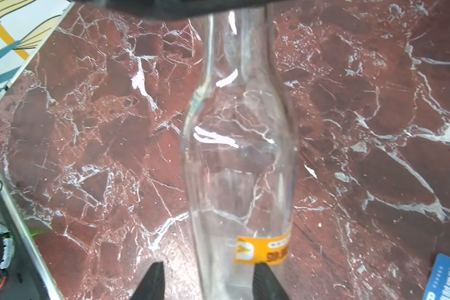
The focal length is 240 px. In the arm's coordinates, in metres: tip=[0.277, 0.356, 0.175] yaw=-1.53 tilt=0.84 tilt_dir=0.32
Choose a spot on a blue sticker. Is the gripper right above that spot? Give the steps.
Blue sticker: at (442, 295)
Where the gripper would land: (255, 246)
Offset right in the image: about 0.144 m
Offset up in the image: about -0.029 m
Image right, in the arm's axes = (cos(yaw), sin(yaw)) = (cos(-1.53), sin(-1.53)) = (0.041, -0.999)
Image up, in the arm's axes = (-sin(yaw), cos(yaw)) = (0.999, 0.041)
Move = offset right * image right + offset up * image up = 0.144 * (0.041, -0.999) + (-0.029) * (0.999, 0.041) = (-0.023, -0.145) m
New position = tip + move = (0.277, 0.356) + (-0.023, -0.145) = (0.254, 0.211) m
Distance to move = sqrt((-0.023)^2 + (-0.145)^2) = 0.147 m
Lined up (within 0.02 m)? 0.147 >= 0.02, so no
